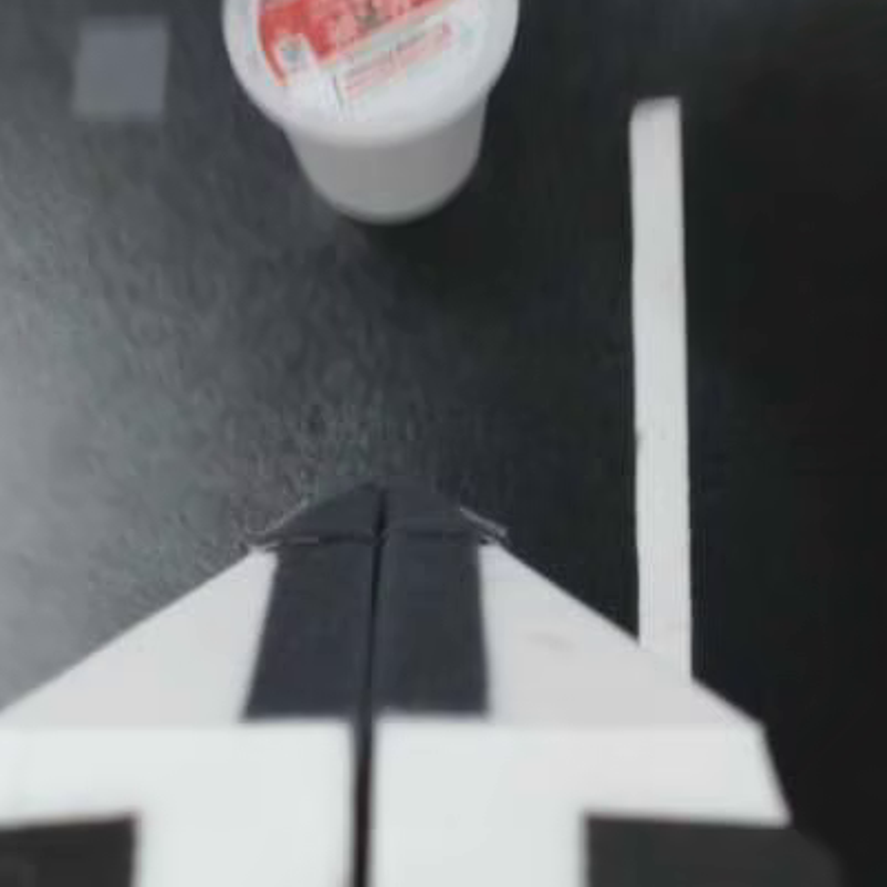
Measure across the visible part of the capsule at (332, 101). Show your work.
Real size ~ 4.0 cm
Opposite edges: (248, 101), (487, 101)
Apparent size = 487 - 248 = 239 px
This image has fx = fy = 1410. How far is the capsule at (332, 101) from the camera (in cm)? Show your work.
Distance from the camera = focal length * real size / apparent size = 1410 * 4.0 / 239 = 23.6 cm
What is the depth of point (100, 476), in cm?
26.4
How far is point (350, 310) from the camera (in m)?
0.267
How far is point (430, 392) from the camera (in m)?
0.262
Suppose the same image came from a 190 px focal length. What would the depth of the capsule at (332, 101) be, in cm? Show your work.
Distance from the camera = focal length * real size / apparent size = 190 * 4.0 / 239 = 3.2 cm
